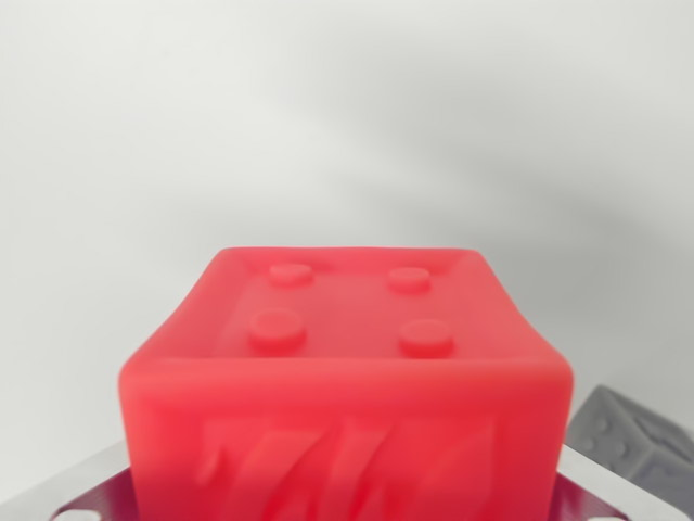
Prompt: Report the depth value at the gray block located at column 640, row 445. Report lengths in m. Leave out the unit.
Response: 0.245

